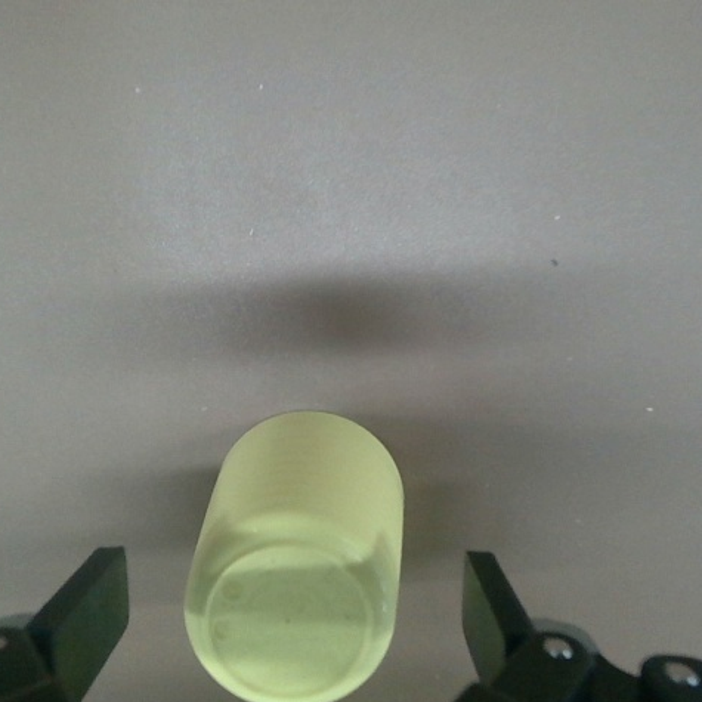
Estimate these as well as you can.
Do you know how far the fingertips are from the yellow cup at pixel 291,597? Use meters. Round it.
0.02 m
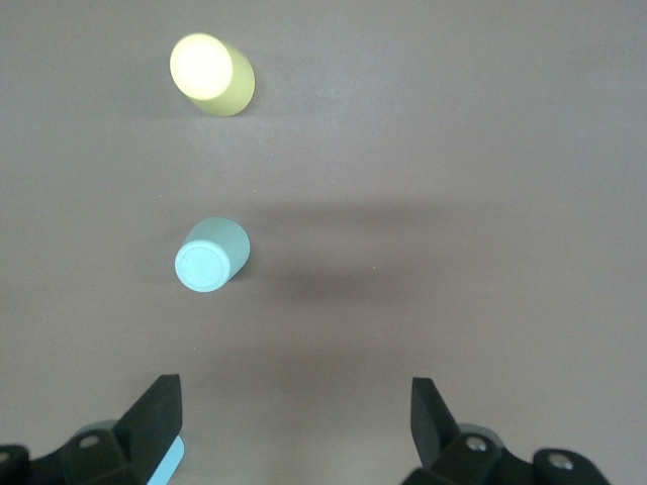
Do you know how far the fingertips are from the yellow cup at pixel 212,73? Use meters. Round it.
0.30 m
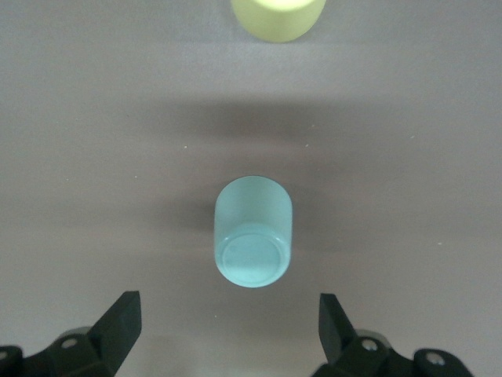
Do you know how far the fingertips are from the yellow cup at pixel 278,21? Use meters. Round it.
0.17 m
